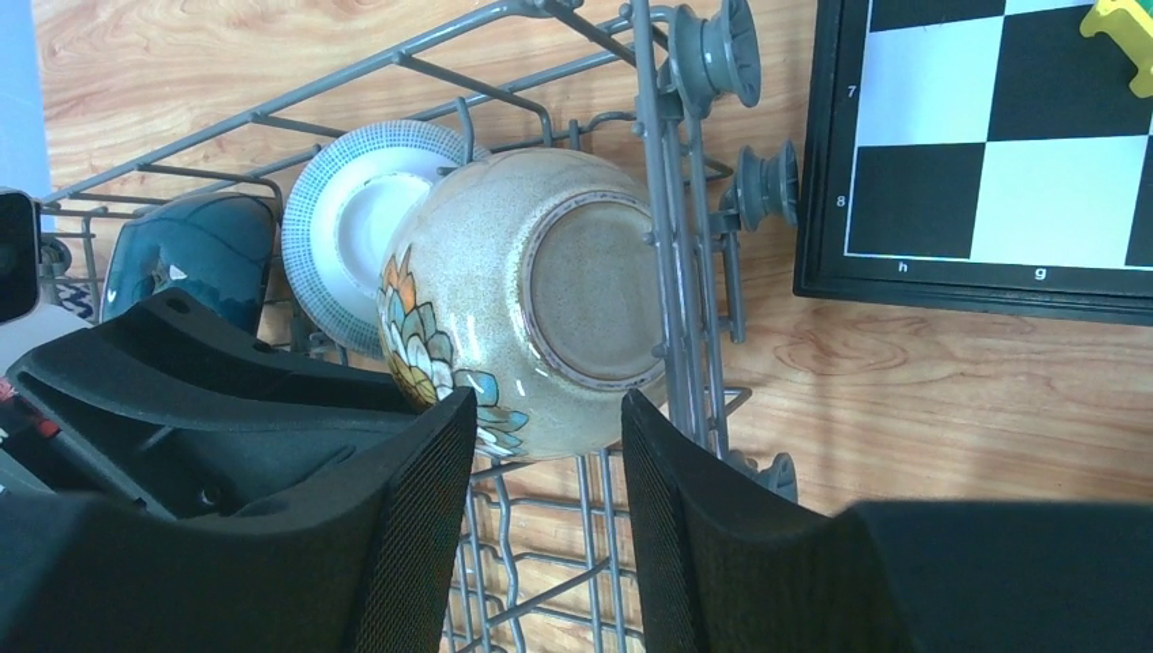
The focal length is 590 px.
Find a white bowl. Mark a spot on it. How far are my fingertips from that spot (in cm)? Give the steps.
Where the fingertips would meet: at (547, 400), depth ≈ 14.9 cm
White bowl: at (370, 176), depth ≈ 22.1 cm
Forward = object depth - fingertip depth = 22.1 - 14.9 = 7.2 cm
Right of the fingertips ≈ -7.0 cm
Down from the fingertips ≈ -7.5 cm
Distance = √(forward² + right² + down²) = √(7.2² + (-7.0)² + (-7.5)²) = 12.5 cm
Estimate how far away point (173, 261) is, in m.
0.285
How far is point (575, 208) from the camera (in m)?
0.166
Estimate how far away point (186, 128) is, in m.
0.427
